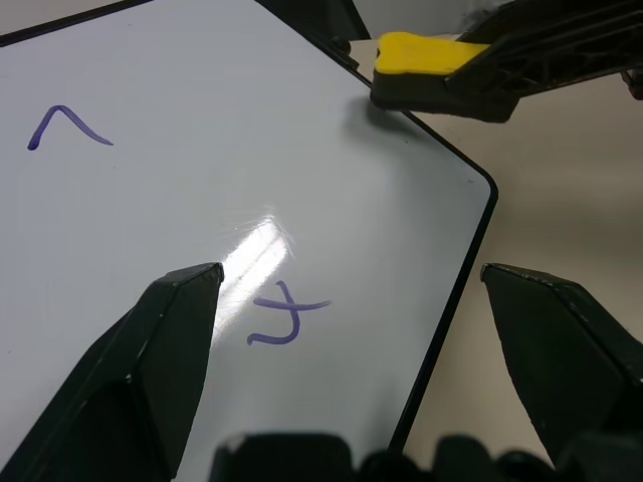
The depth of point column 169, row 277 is 8.2 cm.
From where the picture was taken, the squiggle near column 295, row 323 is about 13.7 cm away.
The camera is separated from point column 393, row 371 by 14.1 cm.
